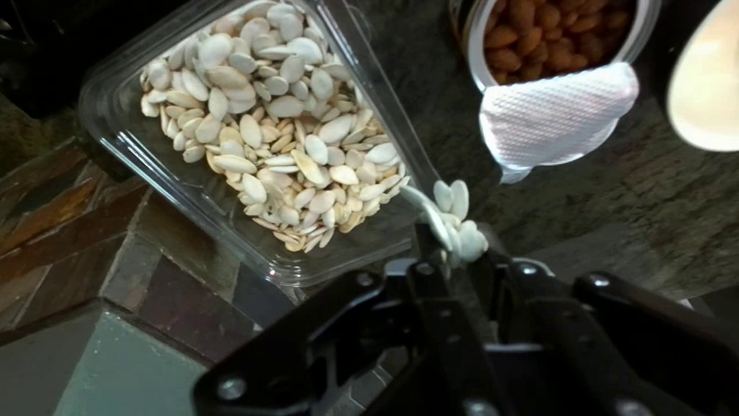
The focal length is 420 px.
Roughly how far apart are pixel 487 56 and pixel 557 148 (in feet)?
0.211

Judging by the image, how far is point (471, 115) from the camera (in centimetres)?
29.6

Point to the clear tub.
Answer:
(375, 81)

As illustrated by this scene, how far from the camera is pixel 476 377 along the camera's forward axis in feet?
0.249

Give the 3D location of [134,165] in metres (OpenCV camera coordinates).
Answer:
(-0.125, -0.023, 0.223)

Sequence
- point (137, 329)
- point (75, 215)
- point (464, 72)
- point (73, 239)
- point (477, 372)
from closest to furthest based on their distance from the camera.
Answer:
point (477, 372) → point (137, 329) → point (464, 72) → point (73, 239) → point (75, 215)

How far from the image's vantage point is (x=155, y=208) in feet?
0.933

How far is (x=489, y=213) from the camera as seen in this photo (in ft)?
1.194

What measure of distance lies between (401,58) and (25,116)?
455 millimetres

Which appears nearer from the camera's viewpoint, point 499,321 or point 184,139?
point 499,321

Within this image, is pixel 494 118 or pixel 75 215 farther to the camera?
pixel 75 215

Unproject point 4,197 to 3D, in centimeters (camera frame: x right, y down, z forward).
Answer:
(-39.1, -1.4, 45.1)

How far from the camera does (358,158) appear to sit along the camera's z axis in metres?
0.266

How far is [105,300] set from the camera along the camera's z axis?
233mm

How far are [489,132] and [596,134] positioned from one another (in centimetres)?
6.0

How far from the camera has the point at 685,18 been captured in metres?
0.207

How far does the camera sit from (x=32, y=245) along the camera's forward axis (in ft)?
1.057

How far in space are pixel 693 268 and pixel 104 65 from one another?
0.533m
